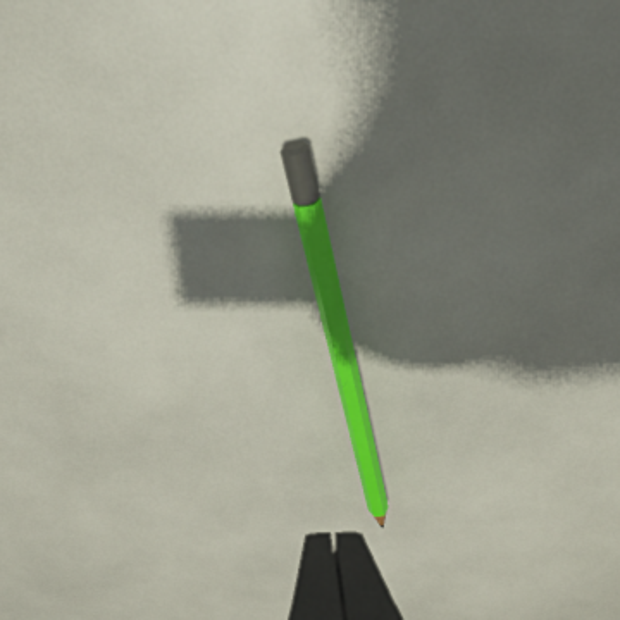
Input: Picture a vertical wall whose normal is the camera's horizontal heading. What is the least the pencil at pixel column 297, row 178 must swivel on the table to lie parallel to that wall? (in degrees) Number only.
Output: 79
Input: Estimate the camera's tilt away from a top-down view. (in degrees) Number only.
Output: 37
